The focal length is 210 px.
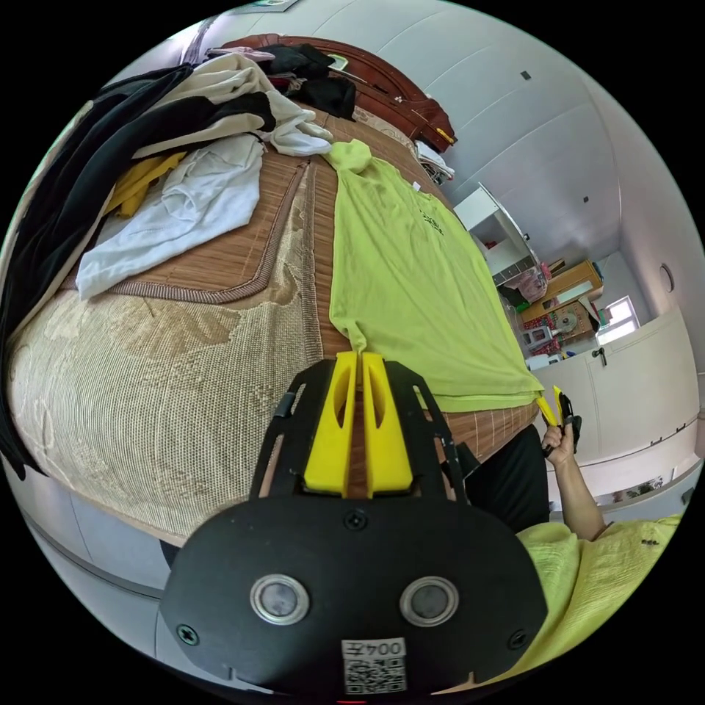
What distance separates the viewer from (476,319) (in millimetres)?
435

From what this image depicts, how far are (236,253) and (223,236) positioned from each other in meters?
0.034

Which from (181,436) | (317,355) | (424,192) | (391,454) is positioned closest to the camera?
(391,454)

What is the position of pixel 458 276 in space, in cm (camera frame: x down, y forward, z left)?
(-21.2, 47.0, -26.4)

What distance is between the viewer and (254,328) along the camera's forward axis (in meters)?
0.154

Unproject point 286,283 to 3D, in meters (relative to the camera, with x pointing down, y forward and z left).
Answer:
(-0.080, 0.205, 0.073)

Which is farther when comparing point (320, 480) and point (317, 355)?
point (317, 355)

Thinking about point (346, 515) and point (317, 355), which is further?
point (317, 355)

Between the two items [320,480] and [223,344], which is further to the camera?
[223,344]

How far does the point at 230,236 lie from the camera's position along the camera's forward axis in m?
0.187

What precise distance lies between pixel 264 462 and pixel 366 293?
232 millimetres

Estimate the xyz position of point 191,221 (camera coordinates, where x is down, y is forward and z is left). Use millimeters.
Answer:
(-153, 155, 183)

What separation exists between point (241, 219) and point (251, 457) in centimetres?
25.3

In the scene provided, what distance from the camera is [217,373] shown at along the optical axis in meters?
0.119

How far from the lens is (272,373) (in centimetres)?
14.4

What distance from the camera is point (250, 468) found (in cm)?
10.8

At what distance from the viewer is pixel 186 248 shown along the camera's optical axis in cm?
15.0

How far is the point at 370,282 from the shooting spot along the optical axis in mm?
270

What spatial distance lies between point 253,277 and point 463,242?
742mm

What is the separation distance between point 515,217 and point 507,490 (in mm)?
3184

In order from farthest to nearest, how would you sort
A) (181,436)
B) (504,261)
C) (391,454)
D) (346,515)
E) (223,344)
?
(504,261)
(223,344)
(181,436)
(391,454)
(346,515)

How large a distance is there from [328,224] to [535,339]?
14.404 ft

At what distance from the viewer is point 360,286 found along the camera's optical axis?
25.8 centimetres
